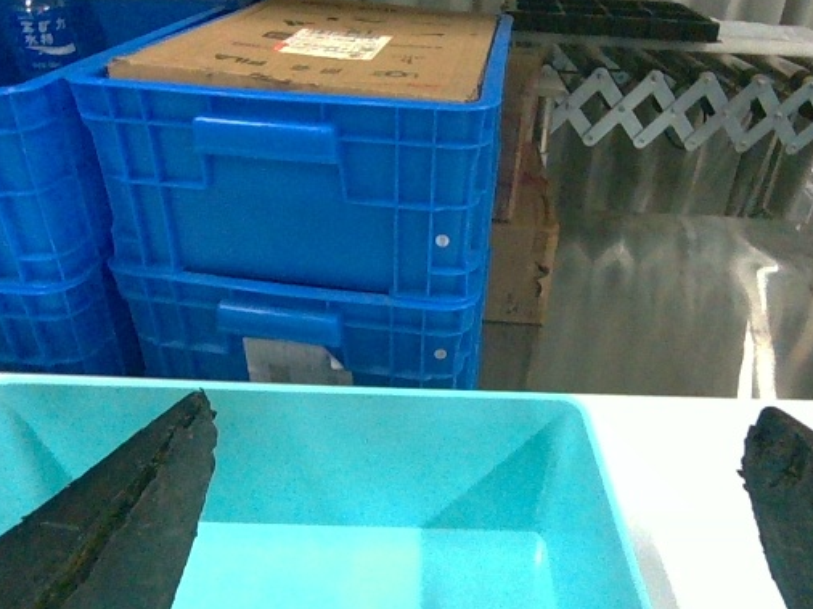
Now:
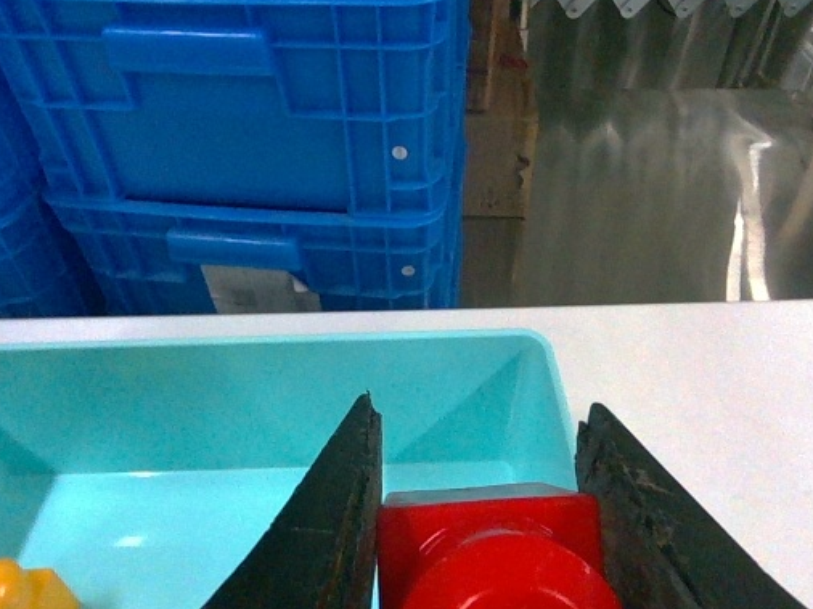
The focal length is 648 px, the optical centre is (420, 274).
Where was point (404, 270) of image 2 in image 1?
[436, 353]
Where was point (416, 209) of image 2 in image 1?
[453, 295]
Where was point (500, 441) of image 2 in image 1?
[532, 509]
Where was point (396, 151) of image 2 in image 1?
[439, 239]
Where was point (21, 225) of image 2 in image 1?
[85, 288]
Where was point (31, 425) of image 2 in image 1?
[88, 463]
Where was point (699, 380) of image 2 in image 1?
[721, 470]
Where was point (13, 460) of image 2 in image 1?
hidden
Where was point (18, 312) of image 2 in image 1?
[65, 372]
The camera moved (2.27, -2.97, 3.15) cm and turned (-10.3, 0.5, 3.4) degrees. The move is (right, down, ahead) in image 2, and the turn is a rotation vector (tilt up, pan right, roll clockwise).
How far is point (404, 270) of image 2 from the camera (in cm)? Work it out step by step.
Same point in image 1: (436, 353)
Lens distortion: small
Corrected for the turn = (436, 353) rotated by (10.3, -0.5, -3.4) degrees = (431, 235)
Shift in y = 235 − 270 = -35 px
Pixels from centre = 235 − 274 = -39 px
Depth = (focal length × move down − pixels from centre × move ahead) / shift = (648 × (-2.97) − (-39) × 3.15) / (-35) = (-1924.56 − (-122.85)) / (-35) = -1801.71 / (-35) = 51.5 cm
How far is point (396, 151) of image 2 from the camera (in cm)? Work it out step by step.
Same point in image 1: (439, 239)
Lens distortion: small
Corrected for the turn = (439, 239) rotated by (10.3, -0.5, -3.4) degrees = (428, 119)
Shift in x = 428 − 396 = 32 px
Pixels from centre = 428 − 420 = 8 px
Depth = (focal length × move right − pixels from centre × move ahead) / shift = (648 × 2.27 − 8 × 3.15) / 32 = (1470.96 − 25.2) / 32 = 1445.76 / 32 = 45.2 cm
